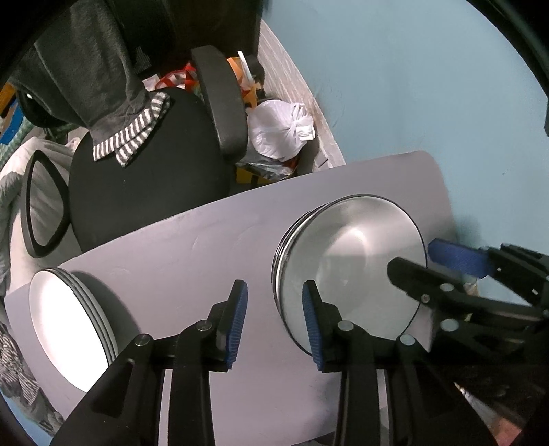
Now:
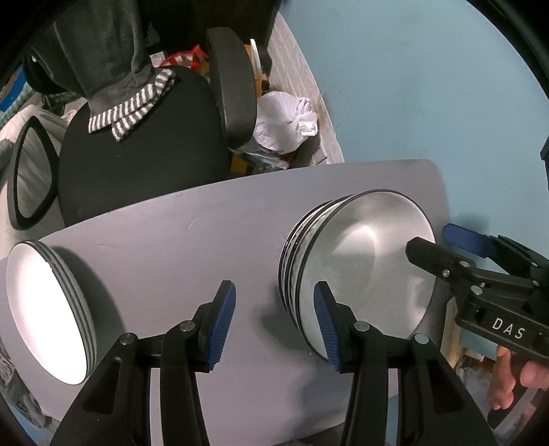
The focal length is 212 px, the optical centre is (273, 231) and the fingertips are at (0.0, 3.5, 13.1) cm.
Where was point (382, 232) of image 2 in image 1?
[371, 234]
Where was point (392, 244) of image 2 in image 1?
[382, 246]
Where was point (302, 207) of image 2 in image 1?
[294, 216]
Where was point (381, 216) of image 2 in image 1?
[368, 219]
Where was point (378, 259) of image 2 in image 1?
[370, 260]
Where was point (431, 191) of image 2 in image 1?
[428, 185]
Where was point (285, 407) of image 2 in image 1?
[300, 410]
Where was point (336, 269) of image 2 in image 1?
[328, 271]
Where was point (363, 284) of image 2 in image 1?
[356, 285]
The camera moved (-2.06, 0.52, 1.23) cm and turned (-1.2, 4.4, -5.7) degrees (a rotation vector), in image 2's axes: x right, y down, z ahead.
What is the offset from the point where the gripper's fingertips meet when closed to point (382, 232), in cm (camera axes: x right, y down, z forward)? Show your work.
Same point in image 1: (371, 234)
Lens distortion: too large to triangulate
Depth by eye ≈ 15.3 cm
Right of the camera ≈ 8.6 cm
Down from the camera ≈ 0.1 cm
From the fingertips = (right, down, depth) − fingertips = (8.6, 0.1, 15.3) − (0.0, 3.5, 13.1) = (8.6, -3.4, 2.2) cm
Between the fingers? no
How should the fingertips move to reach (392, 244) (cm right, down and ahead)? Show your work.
Same point in image 1: (382, 246)
Lens distortion: too large to triangulate
Depth by eye ≈ 15.1 cm
Right of the camera ≈ 9.5 cm
Down from the camera ≈ 1.1 cm
From the fingertips = (right, down, depth) − fingertips = (9.5, 1.1, 15.1) − (0.0, 3.5, 13.1) = (9.5, -2.4, 2.0) cm
Between the fingers? no
